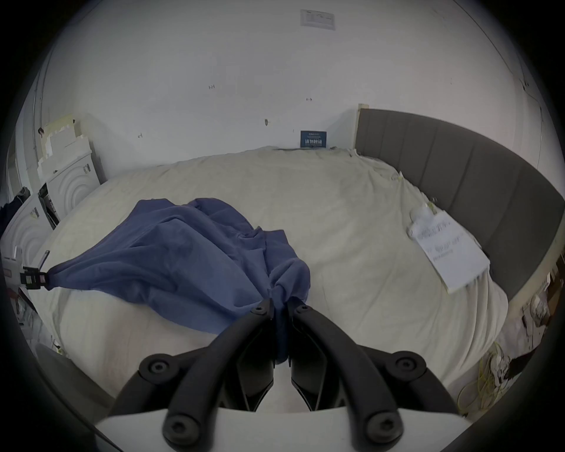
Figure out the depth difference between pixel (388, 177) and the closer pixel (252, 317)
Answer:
Pixel (388, 177) sits 45.5cm further back.
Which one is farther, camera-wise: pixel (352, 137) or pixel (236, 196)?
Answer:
Pixel (352, 137), I'd say.
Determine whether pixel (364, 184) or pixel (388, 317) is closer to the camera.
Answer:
Pixel (388, 317) is closer.
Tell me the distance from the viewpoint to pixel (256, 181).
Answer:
It's about 56.4cm away.
